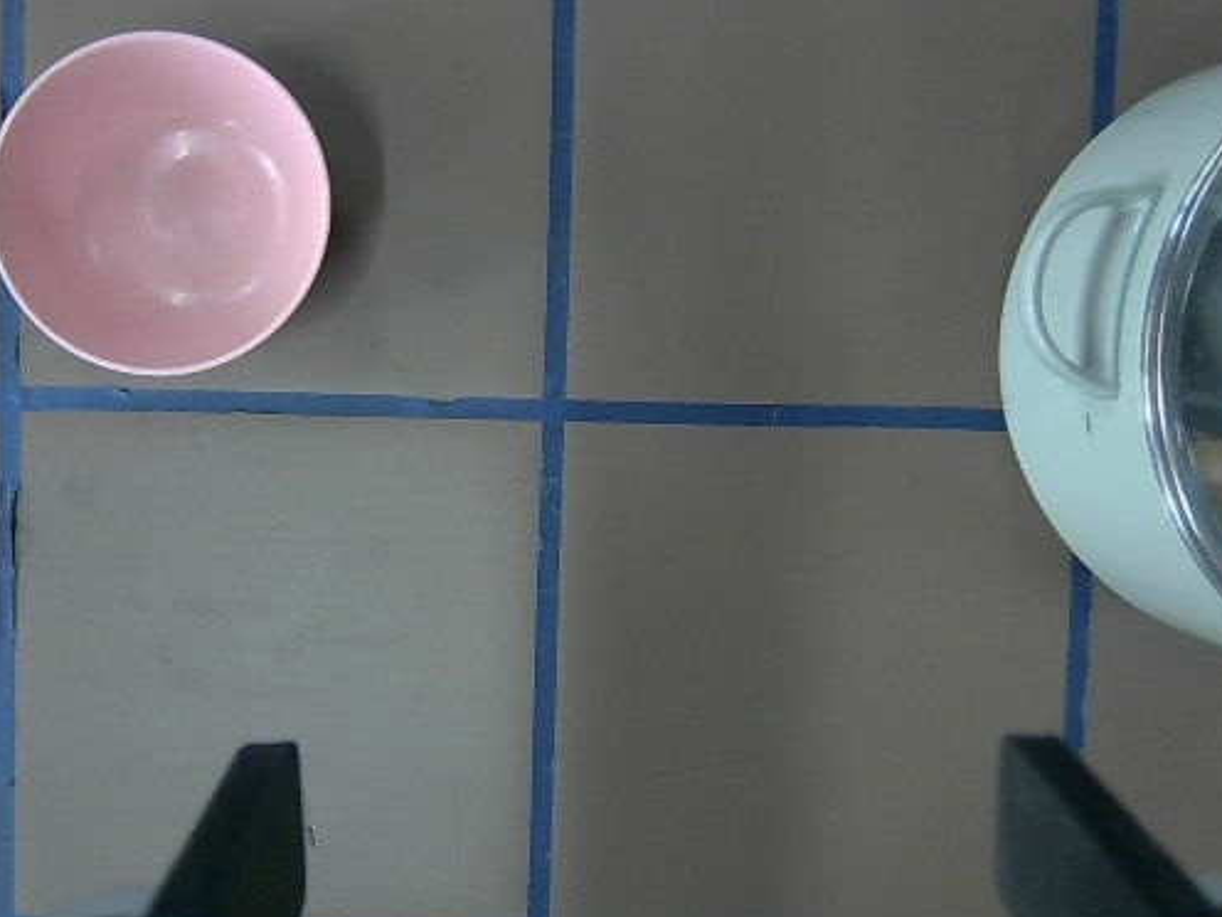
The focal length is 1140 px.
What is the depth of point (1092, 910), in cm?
12.0
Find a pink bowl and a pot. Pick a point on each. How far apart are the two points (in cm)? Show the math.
Pink bowl: pixel (156, 203), depth ≈ 49.6 cm
Pot: pixel (1169, 316), depth ≈ 37.4 cm
Offset in the image plane ≈ 37.9 cm
Depth offset = 49.6 − 37.4 = 12.2 cm
Straight-line distance = √(offset in the image plane² + depth offset²) = √(37.9² + 12.2²) = 39.8 cm
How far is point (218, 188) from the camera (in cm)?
49.5
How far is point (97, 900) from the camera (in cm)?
50.9
